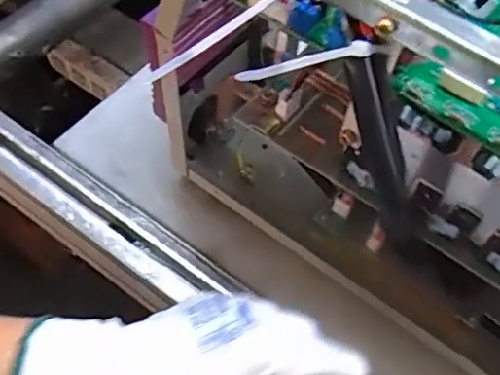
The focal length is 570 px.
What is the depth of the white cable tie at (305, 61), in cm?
22.4
